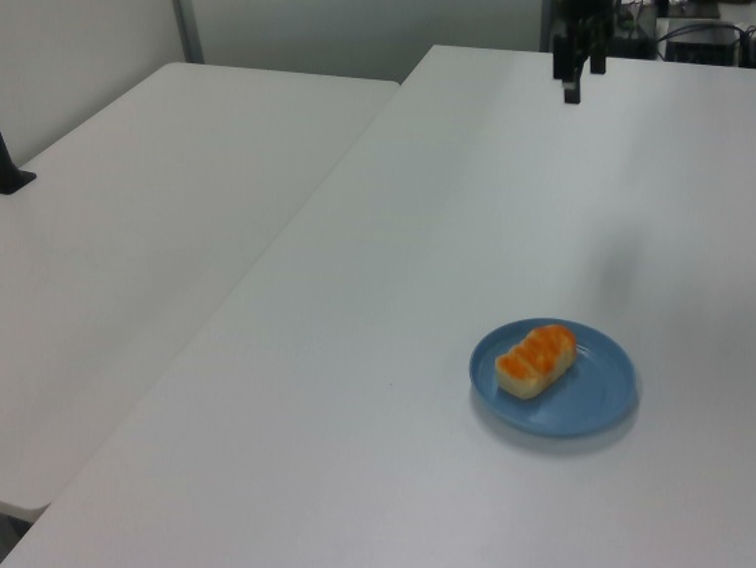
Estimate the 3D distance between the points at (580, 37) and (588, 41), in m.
0.016
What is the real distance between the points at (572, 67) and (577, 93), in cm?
5.2
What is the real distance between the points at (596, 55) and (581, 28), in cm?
10.7
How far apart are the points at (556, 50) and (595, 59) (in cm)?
13.1
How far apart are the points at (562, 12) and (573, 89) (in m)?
0.100
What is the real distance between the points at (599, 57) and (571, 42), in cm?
13.4
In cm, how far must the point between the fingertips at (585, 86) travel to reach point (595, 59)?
4.8
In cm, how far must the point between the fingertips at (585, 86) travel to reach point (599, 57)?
5.0
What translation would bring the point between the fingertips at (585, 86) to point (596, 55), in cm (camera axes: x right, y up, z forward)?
1.8, 4.6, 1.1
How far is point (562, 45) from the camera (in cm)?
104.6
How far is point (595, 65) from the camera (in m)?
1.164
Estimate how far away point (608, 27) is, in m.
1.138
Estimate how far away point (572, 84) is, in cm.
108.7
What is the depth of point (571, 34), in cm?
105.0
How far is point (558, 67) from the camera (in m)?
1.069
